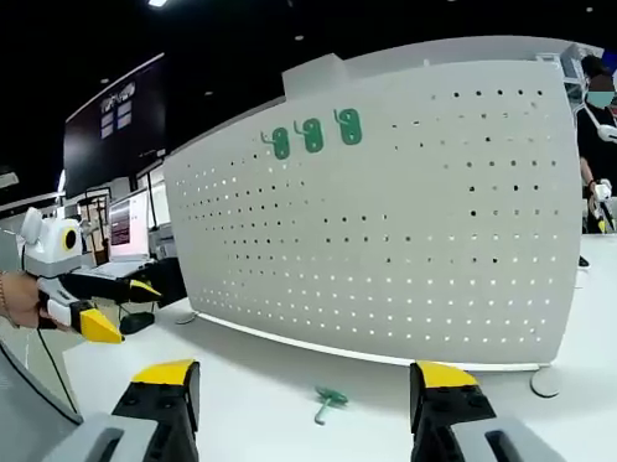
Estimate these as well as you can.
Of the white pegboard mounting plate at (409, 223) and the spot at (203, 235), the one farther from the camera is the spot at (203, 235).
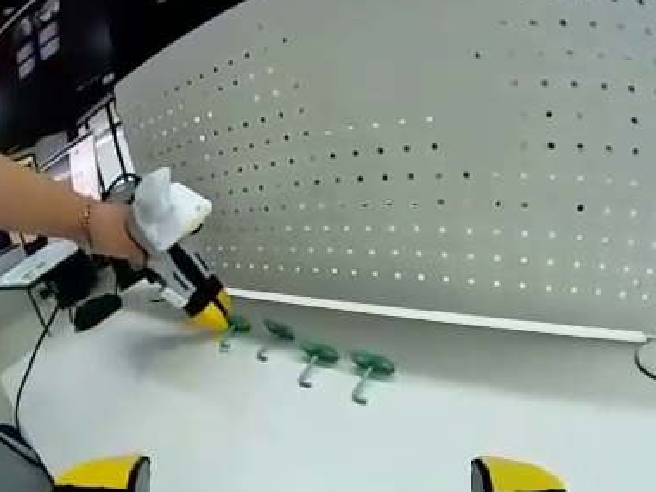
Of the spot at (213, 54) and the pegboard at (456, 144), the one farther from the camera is the spot at (213, 54).
